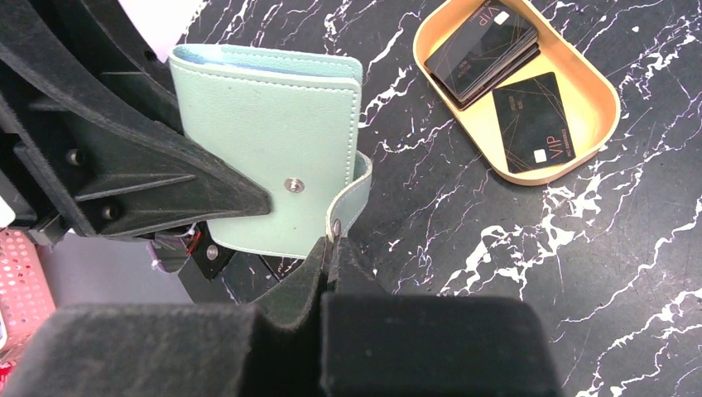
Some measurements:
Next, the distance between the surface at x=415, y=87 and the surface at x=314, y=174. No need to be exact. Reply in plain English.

The surface at x=314, y=174 lies at a distance from the surface at x=415, y=87 of about 0.27 m.

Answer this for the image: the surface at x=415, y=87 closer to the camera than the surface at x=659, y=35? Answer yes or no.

no

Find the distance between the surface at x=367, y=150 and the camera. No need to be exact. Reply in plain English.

Relative to the camera, the surface at x=367, y=150 sits at a depth of 0.40 m.

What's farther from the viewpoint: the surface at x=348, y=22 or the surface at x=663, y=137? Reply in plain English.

Given the surface at x=348, y=22 and the surface at x=663, y=137, the farther one from the lens is the surface at x=348, y=22.

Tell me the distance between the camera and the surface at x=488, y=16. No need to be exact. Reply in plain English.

In this image, the depth of the surface at x=488, y=16 is roughly 0.33 m.

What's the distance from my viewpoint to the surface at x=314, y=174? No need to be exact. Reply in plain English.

The depth of the surface at x=314, y=174 is 0.16 m.

